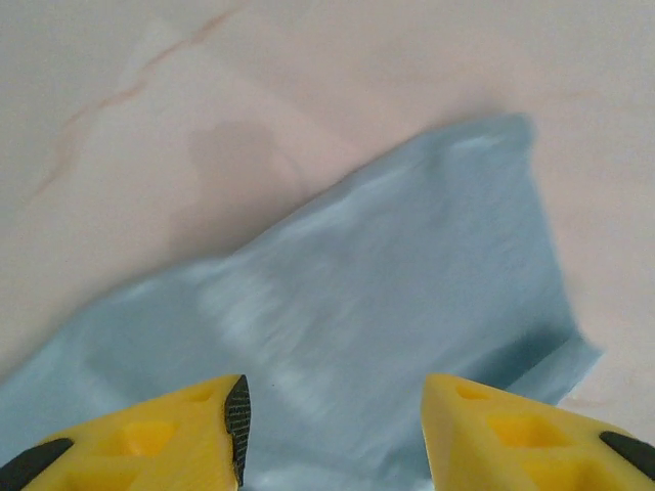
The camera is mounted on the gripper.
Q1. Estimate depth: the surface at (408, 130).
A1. About 165 millimeters.

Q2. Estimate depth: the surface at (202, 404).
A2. About 76 millimeters.

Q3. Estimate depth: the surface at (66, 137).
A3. About 139 millimeters.

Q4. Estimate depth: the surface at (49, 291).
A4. About 149 millimeters.

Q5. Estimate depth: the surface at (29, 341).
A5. About 152 millimeters.

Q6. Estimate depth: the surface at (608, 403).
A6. About 226 millimeters.

